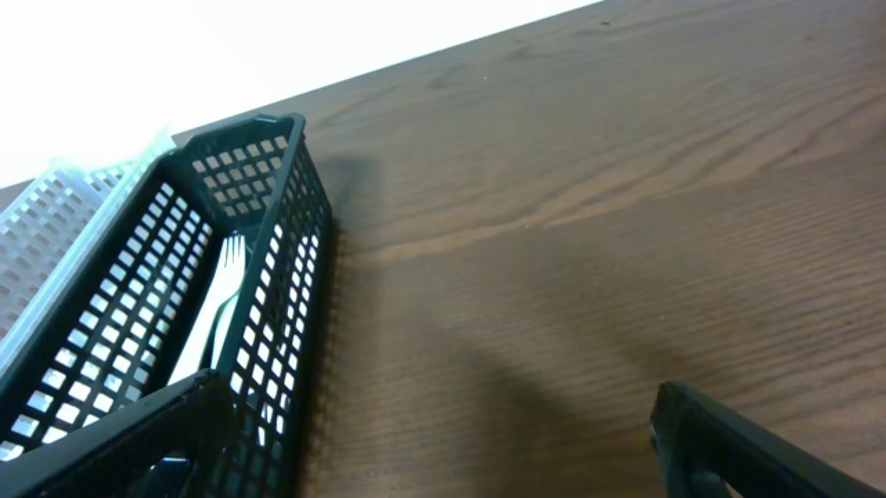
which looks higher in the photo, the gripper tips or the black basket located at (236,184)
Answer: In the photo, the black basket located at (236,184) appears higher than the gripper tips.
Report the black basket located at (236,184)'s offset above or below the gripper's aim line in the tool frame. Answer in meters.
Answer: You'd move 0.034 m down.
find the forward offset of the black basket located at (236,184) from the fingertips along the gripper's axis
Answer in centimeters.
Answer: About 27.9 cm.
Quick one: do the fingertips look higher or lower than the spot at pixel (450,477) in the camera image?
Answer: In the camera image, the fingertips appear higher than the spot at pixel (450,477).
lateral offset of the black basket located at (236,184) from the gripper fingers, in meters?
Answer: 0.167 m to the left, approximately.
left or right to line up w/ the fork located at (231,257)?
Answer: Looks like left.
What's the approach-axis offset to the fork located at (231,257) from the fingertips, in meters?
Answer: Looks like 0.234 m.
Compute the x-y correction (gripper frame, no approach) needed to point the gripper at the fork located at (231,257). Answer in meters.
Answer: It's 0.159 m to the left and 0.078 m down.
